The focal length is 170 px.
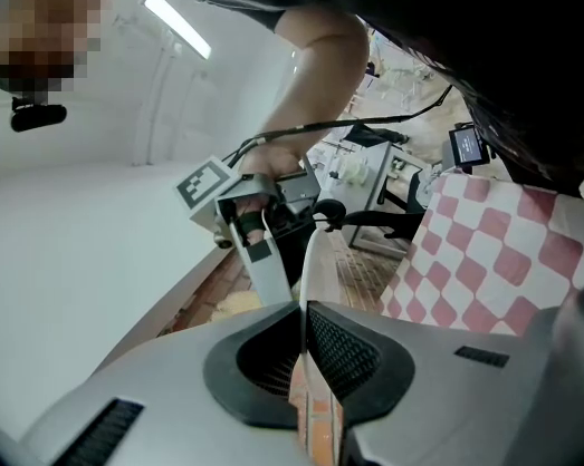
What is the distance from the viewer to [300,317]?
105mm

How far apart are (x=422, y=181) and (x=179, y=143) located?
9.522ft

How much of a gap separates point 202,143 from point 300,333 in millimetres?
3260

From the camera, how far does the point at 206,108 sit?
209.9 cm

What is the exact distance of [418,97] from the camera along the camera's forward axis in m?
1.892

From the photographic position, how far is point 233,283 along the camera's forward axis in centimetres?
61.6

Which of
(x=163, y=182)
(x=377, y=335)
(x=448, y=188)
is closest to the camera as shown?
(x=377, y=335)

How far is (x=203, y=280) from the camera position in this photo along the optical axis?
52.4 centimetres

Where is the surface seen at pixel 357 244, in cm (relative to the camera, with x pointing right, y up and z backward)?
(49.8, -9.4, -122.8)

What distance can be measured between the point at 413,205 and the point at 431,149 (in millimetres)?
1513

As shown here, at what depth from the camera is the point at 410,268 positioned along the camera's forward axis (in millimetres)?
532

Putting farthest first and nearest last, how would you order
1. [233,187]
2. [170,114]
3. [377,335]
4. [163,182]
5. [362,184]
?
[170,114] → [362,184] → [163,182] → [233,187] → [377,335]

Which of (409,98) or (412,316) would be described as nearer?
(412,316)

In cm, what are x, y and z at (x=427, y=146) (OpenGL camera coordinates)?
(182.1, 114.2, -170.9)

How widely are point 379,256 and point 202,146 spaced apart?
308.2 cm

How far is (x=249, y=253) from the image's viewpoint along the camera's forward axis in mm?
147

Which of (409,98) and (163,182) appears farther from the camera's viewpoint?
(409,98)

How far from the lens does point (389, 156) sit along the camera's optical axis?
98.1cm

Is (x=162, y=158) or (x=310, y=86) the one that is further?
(x=162, y=158)

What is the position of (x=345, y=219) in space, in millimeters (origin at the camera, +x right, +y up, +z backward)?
(209, 53, -637)

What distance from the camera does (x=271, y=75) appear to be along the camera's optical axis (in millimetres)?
2048

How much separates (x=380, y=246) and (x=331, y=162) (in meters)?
2.080

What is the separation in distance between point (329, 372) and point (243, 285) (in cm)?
58.7
